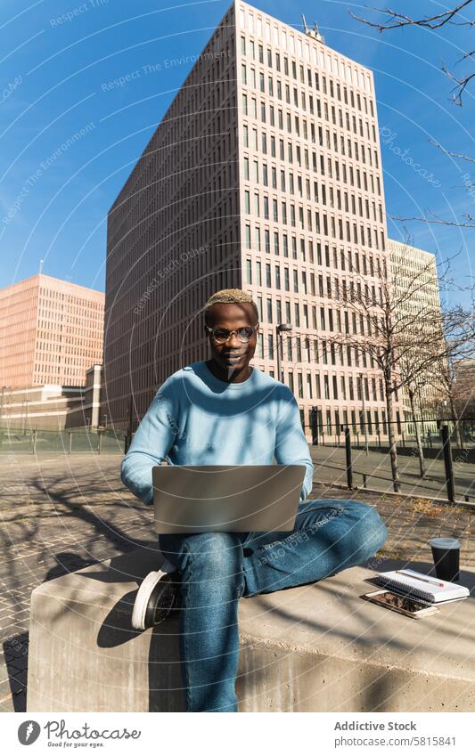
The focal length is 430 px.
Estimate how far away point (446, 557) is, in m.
2.29
